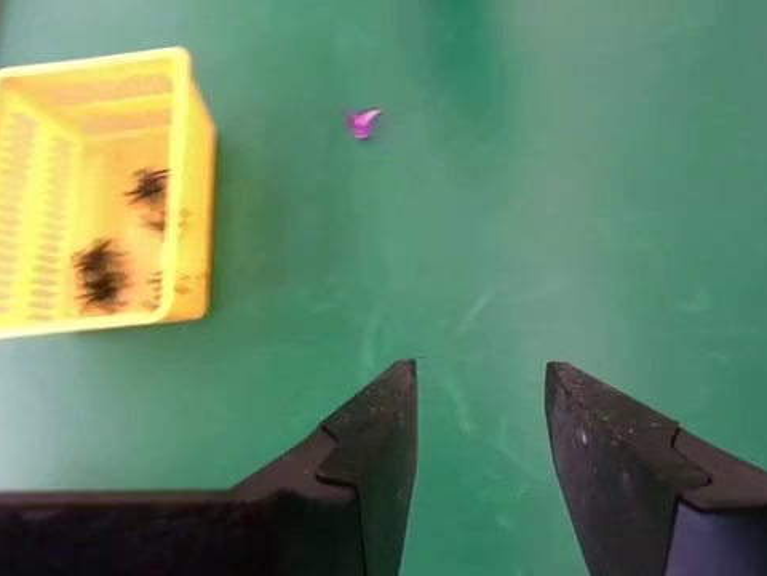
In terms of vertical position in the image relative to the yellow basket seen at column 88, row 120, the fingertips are further down.
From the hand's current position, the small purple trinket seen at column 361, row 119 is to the left.
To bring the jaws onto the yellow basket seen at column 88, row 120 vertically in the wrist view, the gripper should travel 4.7 cm up.
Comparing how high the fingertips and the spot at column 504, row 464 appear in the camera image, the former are higher.
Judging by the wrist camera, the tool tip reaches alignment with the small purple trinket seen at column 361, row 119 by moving up.
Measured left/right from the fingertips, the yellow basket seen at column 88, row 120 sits 22.5 cm to the left.
